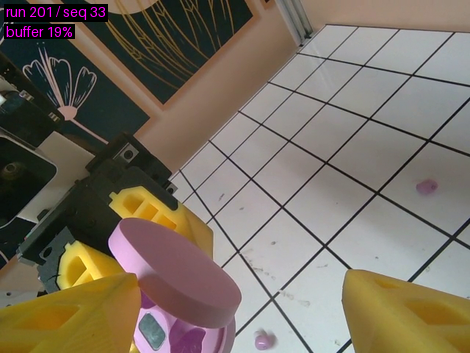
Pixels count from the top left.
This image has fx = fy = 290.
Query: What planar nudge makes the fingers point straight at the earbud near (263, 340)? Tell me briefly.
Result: Move 32 millimeters to the right and 262 millimeters down.
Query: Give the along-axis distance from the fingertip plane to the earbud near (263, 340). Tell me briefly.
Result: Around 161 millimeters to go.
